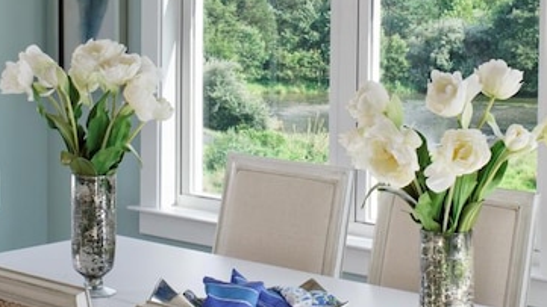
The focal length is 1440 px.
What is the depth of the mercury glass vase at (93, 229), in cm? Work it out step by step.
Opposite edges: (94, 176), (94, 297)
Actual size ≈ 28.5 cm
Apparent size = 297 - 176 = 121 px
Depth = focal length × actual size / apparent size = 1440 × 28.5 / 121 = 339.2 cm
